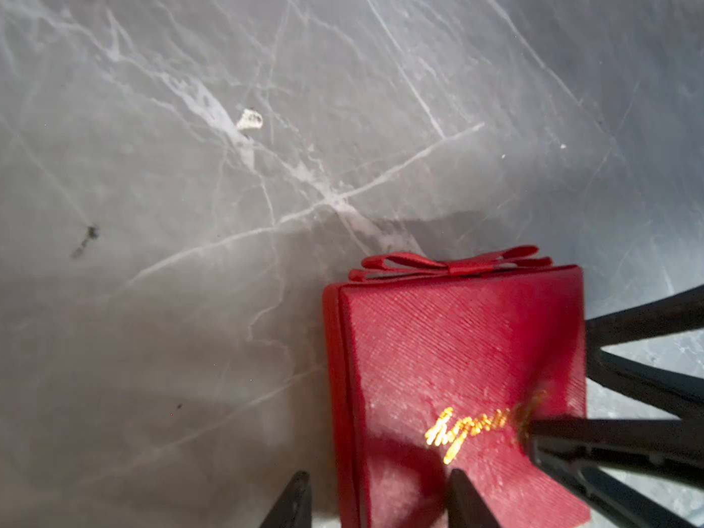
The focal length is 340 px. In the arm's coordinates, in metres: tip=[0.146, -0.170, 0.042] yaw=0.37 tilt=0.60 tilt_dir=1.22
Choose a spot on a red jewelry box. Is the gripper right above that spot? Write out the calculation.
Red jewelry box: pixel (457, 366)
Going straight down, the gripper lands at: (381, 487)
Gap right in the image: about 0.021 m
Gap up in the image: about 0.032 m
Image right, in the arm's axes = (cos(yaw), sin(yaw)) = (cos(0.37), sin(0.37)) = (0.932, 0.362)
Image up, in the arm's axes = (-sin(yaw), cos(yaw)) = (-0.362, 0.932)
Move = gap right * image right + gap up * image up = 0.021 * (0.932, 0.362) + 0.032 * (-0.362, 0.932) = (0.008, 0.037) m
Goal = tip + move = (0.146, -0.170) + (0.008, 0.037) = (0.154, -0.133) m
Distance to move = sqrt(0.008^2 + 0.037^2) = 0.038 m
Lined up (within 0.02 m)? 0.038 >= 0.02, so no
